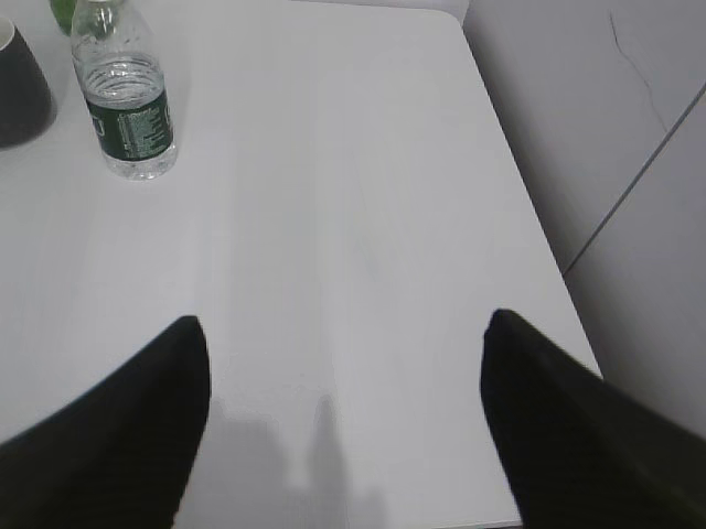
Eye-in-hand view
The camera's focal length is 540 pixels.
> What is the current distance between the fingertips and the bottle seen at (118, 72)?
328 millimetres
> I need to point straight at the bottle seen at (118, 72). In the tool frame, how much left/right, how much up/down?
left by 152 millimetres / up by 27 millimetres
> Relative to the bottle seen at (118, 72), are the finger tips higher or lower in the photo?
lower
